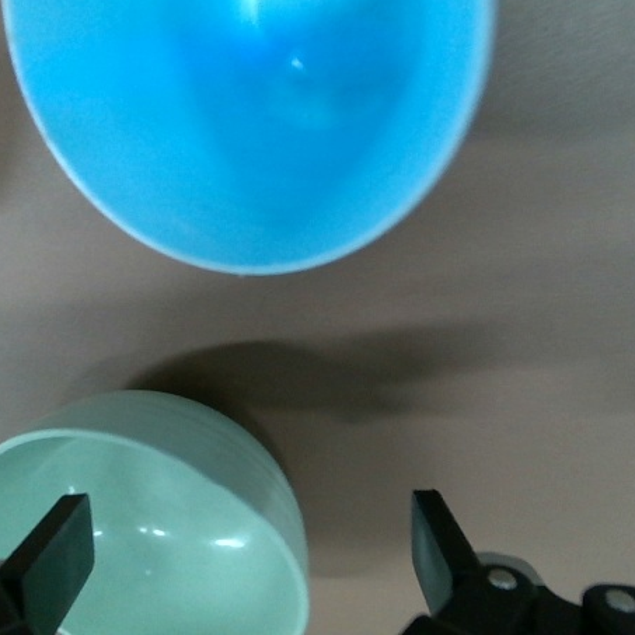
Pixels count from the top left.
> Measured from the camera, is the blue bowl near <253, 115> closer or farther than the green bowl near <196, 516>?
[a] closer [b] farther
[a] closer
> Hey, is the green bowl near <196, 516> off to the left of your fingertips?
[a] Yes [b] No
[a] Yes
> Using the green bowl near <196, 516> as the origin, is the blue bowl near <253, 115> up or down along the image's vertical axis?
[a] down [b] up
[b] up
